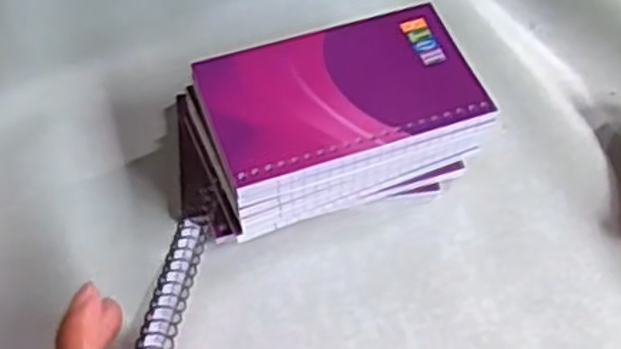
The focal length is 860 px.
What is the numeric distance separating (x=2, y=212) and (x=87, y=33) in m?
0.125

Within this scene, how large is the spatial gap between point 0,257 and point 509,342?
0.246 meters

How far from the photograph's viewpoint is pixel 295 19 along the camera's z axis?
20.48 inches

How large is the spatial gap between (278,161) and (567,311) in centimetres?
15.2

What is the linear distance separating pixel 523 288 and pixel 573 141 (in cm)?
9.3

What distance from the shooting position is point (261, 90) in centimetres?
41.6

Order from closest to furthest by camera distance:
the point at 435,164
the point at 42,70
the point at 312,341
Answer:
the point at 312,341
the point at 435,164
the point at 42,70

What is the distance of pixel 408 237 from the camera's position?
42.3 centimetres

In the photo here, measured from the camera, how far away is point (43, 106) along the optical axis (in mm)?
476

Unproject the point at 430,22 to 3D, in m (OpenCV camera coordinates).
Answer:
(0.062, -0.079, 0.444)

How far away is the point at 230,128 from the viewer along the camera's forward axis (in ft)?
1.310

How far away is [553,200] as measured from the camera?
0.433 meters

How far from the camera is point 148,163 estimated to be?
454 mm

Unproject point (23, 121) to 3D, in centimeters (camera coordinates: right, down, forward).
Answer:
(-15.5, -2.8, 47.1)

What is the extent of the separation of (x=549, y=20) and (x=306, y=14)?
143 mm

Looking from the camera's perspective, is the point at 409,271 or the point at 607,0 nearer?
the point at 409,271

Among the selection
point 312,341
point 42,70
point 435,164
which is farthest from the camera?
point 42,70

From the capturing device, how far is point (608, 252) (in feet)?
1.357

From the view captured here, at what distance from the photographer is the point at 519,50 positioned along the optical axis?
1.619ft

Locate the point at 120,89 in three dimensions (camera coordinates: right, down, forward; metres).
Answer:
(-0.105, -0.047, 0.482)

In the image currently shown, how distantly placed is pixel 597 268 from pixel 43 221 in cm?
27.3

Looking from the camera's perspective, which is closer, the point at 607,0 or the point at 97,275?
the point at 97,275

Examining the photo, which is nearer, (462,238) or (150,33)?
(462,238)
